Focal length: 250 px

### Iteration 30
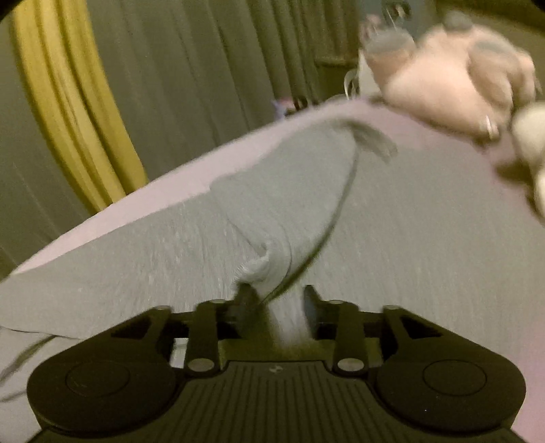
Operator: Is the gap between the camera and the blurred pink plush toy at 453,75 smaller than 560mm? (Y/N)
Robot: Y

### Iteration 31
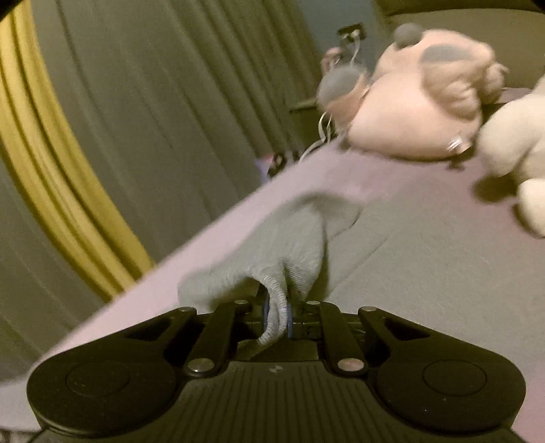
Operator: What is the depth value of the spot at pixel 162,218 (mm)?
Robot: 1016
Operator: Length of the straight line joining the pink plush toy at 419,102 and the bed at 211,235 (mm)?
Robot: 368

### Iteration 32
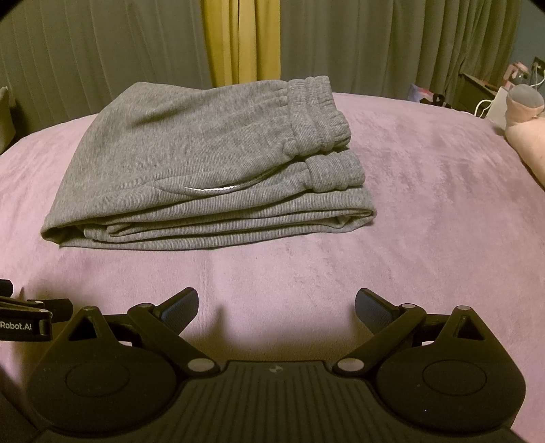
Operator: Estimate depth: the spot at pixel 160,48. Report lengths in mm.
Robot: 721
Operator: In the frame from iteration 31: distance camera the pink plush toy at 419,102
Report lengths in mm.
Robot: 285
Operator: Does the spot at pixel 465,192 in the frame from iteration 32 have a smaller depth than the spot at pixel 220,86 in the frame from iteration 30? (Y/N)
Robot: Y
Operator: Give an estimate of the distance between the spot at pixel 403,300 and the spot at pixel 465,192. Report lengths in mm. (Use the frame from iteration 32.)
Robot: 171
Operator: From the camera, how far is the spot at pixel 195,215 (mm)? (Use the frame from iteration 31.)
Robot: 1096
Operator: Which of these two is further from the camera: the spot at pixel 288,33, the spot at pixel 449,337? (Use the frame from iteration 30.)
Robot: spot at pixel 288,33
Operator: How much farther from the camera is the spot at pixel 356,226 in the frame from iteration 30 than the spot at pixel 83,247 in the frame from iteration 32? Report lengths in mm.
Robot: 54
